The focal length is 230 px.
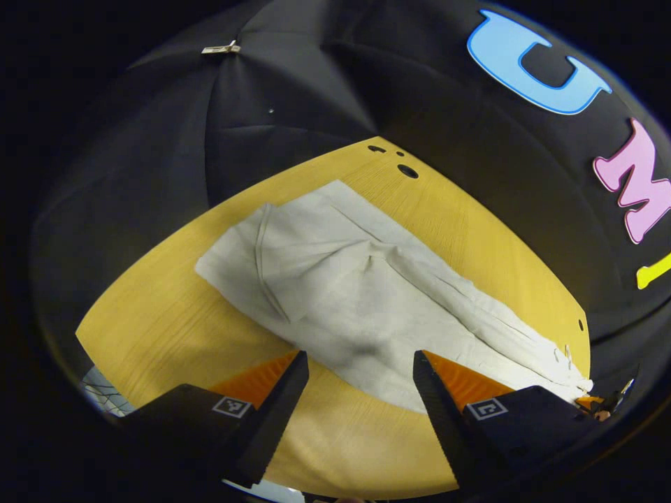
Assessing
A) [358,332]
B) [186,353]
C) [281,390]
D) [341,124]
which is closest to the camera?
[281,390]

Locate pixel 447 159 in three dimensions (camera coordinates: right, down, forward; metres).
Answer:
(0.296, -0.288, 0.505)

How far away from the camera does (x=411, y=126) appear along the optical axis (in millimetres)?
490

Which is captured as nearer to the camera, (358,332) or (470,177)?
(358,332)

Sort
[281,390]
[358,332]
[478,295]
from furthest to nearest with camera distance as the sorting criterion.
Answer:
[478,295] → [358,332] → [281,390]

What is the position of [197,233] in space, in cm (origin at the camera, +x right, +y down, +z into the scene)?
(-14.2, -2.1, 19.7)

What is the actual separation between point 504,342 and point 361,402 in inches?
8.75

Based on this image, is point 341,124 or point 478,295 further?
point 341,124

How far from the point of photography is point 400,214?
336mm

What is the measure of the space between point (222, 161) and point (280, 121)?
198mm

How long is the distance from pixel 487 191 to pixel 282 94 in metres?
0.635

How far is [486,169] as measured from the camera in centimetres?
44.7

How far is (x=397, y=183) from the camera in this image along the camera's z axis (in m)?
0.403

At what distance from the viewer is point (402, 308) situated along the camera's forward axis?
8.50 inches

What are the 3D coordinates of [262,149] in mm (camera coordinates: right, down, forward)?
(-213, -323, 546)

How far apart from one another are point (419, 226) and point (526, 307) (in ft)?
0.944

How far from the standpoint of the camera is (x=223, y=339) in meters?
0.148

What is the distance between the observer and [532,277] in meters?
0.379

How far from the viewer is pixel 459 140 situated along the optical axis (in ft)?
1.441

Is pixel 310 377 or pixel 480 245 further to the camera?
pixel 480 245

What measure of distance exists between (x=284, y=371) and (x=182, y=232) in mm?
182

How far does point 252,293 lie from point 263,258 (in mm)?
40

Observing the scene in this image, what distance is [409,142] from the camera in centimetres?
53.2
